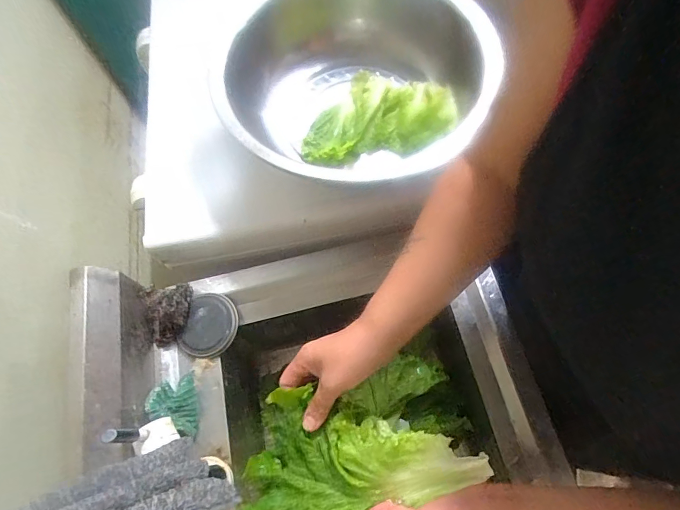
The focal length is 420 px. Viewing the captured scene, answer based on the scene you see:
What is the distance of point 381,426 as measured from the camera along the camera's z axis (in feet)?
1.473

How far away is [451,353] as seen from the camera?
25.54 inches

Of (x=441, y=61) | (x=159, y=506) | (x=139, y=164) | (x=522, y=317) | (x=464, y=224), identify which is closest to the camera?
(x=159, y=506)

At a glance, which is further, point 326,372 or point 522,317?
point 522,317

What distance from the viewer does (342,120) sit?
614mm

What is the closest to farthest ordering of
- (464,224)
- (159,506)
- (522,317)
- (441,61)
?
(159,506) → (464,224) → (522,317) → (441,61)

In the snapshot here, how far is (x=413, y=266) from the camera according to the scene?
0.416 metres

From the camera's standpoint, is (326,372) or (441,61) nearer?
(326,372)

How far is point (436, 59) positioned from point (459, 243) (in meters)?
0.398

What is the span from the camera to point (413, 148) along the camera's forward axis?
1.942 feet

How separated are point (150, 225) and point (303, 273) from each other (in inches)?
8.69

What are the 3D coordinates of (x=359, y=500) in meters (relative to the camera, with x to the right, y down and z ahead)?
(0.019, 0.241, 0.417)

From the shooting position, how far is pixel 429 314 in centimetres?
42.8

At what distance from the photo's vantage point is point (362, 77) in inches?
25.21

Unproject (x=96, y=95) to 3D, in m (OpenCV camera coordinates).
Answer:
(-0.488, -0.320, 0.879)

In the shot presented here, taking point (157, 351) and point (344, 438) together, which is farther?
point (157, 351)

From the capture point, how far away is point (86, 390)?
45.6cm

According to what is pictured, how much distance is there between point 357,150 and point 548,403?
41.9 centimetres

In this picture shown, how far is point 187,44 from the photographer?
0.830 m

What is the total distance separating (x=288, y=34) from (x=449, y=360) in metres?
0.553

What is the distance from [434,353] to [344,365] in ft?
0.907

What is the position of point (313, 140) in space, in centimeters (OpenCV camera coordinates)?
(-3.8, -16.2, 60.0)

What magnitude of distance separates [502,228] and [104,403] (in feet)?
1.479
